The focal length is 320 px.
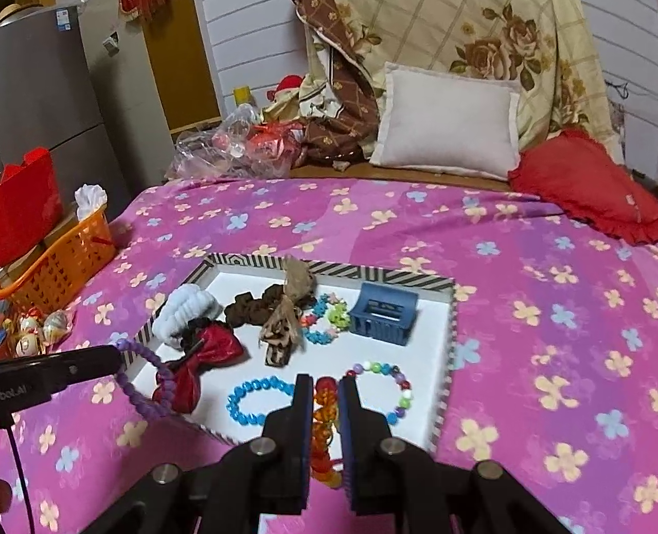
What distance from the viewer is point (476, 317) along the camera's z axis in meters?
0.317

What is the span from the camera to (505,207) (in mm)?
457

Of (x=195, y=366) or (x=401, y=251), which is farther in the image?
(x=401, y=251)

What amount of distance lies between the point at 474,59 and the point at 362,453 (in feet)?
3.382

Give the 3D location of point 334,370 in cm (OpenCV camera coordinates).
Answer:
(0.5, 9.8, 28.6)

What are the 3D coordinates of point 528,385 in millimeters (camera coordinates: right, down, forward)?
(189, 105, 238)

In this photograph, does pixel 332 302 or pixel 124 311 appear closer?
pixel 332 302

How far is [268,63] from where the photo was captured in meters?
0.993

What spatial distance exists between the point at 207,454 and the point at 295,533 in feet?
0.351

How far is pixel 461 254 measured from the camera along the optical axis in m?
0.412

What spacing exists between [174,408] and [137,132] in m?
1.670

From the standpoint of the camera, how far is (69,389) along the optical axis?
0.294m

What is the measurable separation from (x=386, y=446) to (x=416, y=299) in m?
0.249

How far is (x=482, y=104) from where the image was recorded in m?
0.726

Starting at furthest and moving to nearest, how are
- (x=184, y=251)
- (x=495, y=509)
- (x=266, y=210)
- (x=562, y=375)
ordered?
(x=266, y=210), (x=184, y=251), (x=562, y=375), (x=495, y=509)

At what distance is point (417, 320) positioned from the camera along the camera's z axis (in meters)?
0.322

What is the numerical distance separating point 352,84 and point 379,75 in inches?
4.40

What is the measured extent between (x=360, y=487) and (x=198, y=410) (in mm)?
260

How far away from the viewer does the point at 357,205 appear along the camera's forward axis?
22.06 inches

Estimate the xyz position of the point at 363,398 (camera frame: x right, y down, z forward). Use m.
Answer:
(0.031, 0.114, 0.258)

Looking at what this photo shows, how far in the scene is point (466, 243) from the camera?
43.0cm

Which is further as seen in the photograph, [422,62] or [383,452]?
[422,62]

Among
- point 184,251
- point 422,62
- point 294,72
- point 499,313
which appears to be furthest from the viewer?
point 294,72
